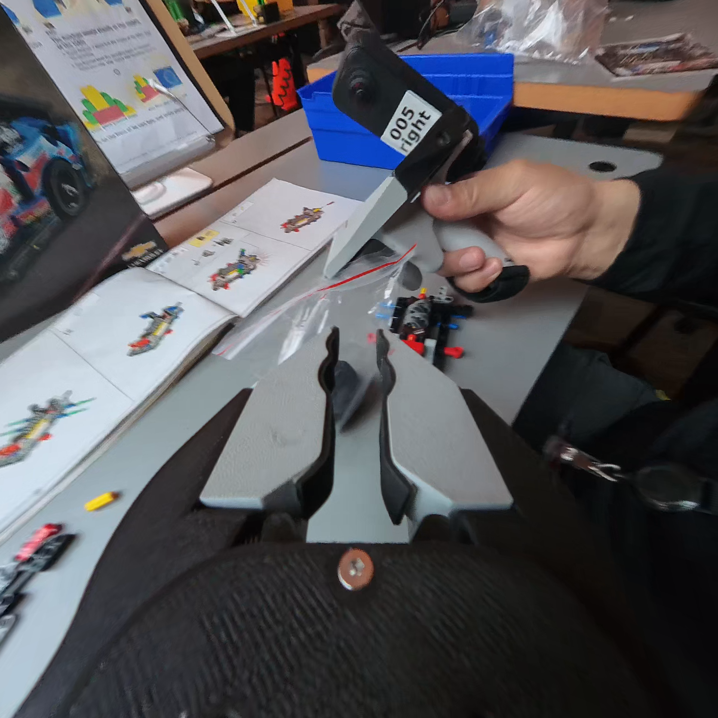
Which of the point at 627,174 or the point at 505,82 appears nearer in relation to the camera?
the point at 627,174

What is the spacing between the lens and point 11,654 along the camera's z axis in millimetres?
179

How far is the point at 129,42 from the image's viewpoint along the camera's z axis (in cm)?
41.7

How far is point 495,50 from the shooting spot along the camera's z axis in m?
0.541

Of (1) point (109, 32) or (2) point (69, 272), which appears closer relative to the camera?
(2) point (69, 272)

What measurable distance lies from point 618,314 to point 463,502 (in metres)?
1.425

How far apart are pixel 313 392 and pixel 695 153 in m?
2.700

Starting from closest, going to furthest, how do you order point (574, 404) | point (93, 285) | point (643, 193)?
point (643, 193), point (574, 404), point (93, 285)

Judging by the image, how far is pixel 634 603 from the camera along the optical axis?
168mm

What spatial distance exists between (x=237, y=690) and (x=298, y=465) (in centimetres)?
3.7

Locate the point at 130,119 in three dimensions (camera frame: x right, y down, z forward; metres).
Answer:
(-0.319, -0.335, 0.421)

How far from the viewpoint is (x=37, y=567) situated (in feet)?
0.654

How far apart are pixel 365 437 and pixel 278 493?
7.02 inches

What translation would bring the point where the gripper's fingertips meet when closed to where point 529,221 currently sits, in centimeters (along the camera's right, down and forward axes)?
(11.0, -7.4, 4.3)

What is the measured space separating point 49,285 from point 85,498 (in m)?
0.273

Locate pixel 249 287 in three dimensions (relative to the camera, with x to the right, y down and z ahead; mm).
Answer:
(-128, -84, 355)

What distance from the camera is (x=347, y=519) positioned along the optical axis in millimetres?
206

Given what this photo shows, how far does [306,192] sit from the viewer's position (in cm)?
48.1

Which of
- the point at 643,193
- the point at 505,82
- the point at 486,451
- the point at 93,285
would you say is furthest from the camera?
the point at 505,82

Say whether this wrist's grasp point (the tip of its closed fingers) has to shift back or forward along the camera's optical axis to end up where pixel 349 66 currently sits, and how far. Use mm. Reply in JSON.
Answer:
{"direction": "forward", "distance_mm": 51}

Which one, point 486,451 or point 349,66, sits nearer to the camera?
point 486,451

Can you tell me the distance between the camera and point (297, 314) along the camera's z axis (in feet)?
0.525

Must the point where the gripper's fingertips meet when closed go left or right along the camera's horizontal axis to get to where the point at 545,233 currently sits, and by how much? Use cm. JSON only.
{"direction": "right", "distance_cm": 12.5}

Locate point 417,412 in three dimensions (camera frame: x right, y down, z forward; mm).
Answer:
(17, 15, 86)

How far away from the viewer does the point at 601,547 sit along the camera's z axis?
19.5cm

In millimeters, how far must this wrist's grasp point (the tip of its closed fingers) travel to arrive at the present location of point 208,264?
322

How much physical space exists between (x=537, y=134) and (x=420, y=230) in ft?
1.936
